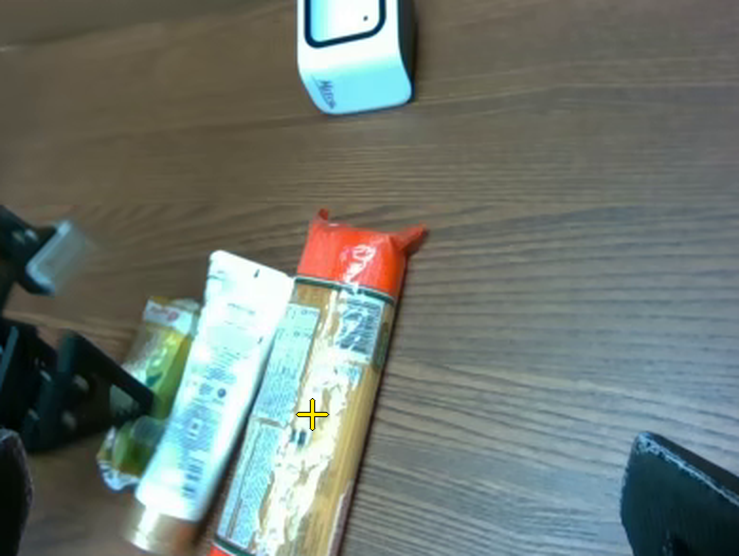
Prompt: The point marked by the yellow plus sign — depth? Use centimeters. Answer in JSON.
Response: {"value_cm": 39.9}

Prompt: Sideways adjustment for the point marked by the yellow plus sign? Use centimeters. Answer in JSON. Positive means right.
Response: {"right_cm": -0.9}

